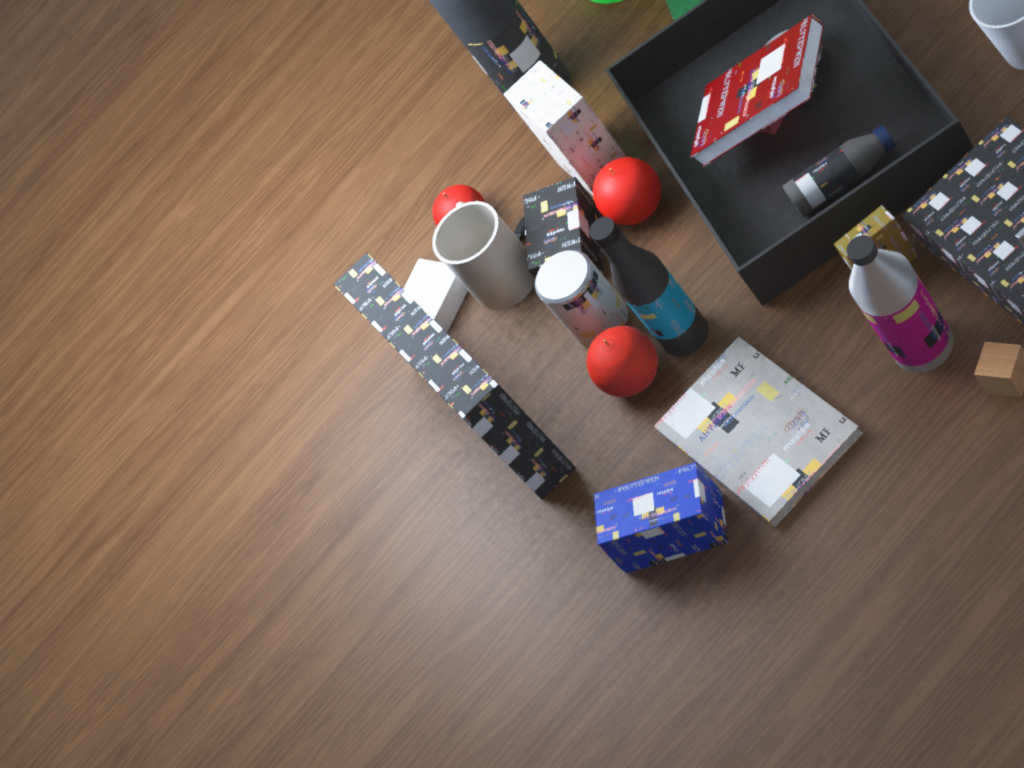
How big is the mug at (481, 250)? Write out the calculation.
True span ~ 13.9 cm
Endpoints: (448, 213), (523, 297)
Span in the image = sqrt((523 - 448)**2 + (297 - 213)**2) = 113 px
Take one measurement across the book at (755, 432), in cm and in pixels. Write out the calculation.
True span ~ 14.3 cm
Endpoints: (717, 479), (798, 381)
Span in the image = sqrt((798 - 717)**2 + (479 - 381)**2) = 127 px
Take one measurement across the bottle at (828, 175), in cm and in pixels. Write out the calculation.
True span ~ 13.6 cm
Endpoints: (792, 201), (889, 134)
Span in the image = sqrt((889 - 792)**2 + (201 - 134)**2) = 118 px
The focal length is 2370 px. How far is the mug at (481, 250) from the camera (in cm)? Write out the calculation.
Distance = focal length * true span / span in the image = 2370 * 13.9 / 113 = 291.5 cm
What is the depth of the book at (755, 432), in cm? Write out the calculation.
Distance = focal length * true span / span in the image = 2370 * 14.3 / 127 = 266.9 cm
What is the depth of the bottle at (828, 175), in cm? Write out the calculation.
Distance = focal length * true span / span in the image = 2370 * 13.6 / 118 = 273.2 cm
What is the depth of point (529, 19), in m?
3.006
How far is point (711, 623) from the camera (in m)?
2.565
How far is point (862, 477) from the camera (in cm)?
256.9
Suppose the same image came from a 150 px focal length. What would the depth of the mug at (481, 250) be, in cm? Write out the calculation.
Distance = focal length * true span / span in the image = 150 * 13.9 / 113 = 18.5 cm
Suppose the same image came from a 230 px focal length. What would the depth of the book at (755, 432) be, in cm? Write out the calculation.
Distance = focal length * true span / span in the image = 230 * 14.3 / 127 = 25.9 cm
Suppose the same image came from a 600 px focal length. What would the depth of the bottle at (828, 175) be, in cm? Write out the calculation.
Distance = focal length * true span / span in the image = 600 * 13.6 / 118 = 69.2 cm
